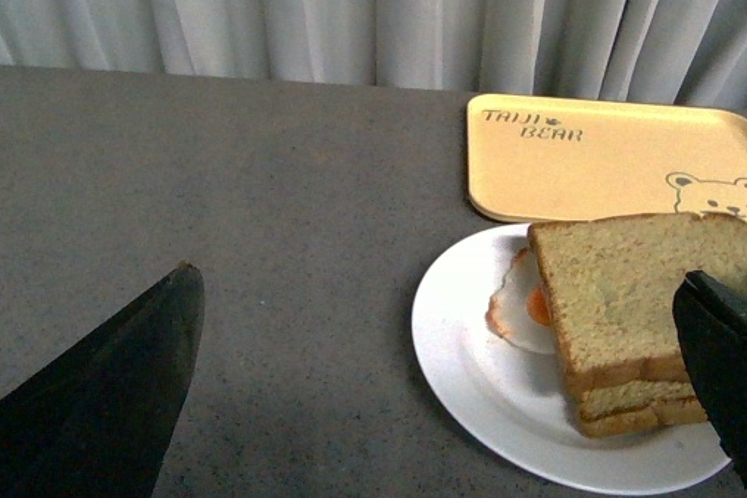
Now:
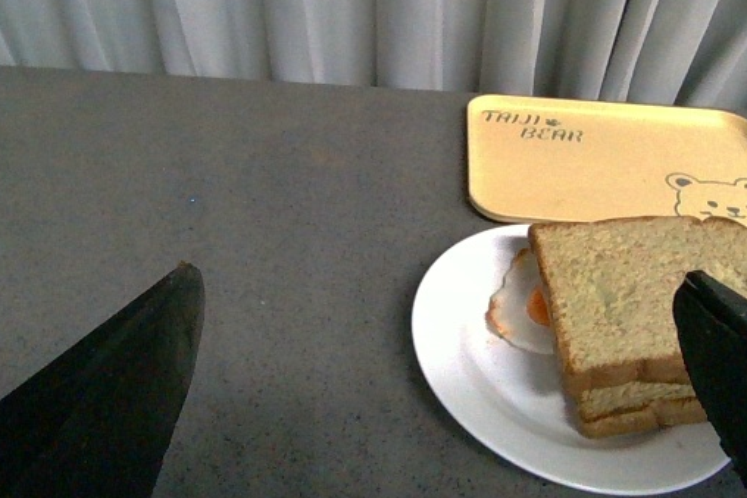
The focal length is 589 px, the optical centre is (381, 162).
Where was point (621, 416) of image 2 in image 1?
[621, 416]
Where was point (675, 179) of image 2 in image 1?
[675, 179]
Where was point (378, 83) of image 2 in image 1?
[378, 82]
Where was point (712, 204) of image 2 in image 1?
[712, 204]
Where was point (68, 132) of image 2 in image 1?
[67, 132]
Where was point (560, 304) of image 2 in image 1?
[561, 304]
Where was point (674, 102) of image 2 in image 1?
[674, 101]
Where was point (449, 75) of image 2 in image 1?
[448, 74]
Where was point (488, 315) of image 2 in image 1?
[489, 314]
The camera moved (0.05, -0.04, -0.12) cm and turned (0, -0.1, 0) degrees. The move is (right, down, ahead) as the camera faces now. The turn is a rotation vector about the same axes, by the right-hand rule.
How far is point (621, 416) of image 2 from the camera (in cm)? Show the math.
In image 1: (621, 416)
Lens distortion: small
Corrected for the turn = (621, 416) rotated by (0, 0.1, 0) degrees = (622, 416)
Disparity in x = 622 - 621 = 1 px, too small to triangulate
Estimated depth ≈ 31.7 cm
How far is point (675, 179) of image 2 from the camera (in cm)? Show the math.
In image 1: (675, 179)
Lens distortion: small
Corrected for the turn = (675, 179) rotated by (0, 0.1, 0) degrees = (676, 179)
Disparity in x = 676 - 675 = 1 px, too small to triangulate
Estimated depth ≈ 55.3 cm
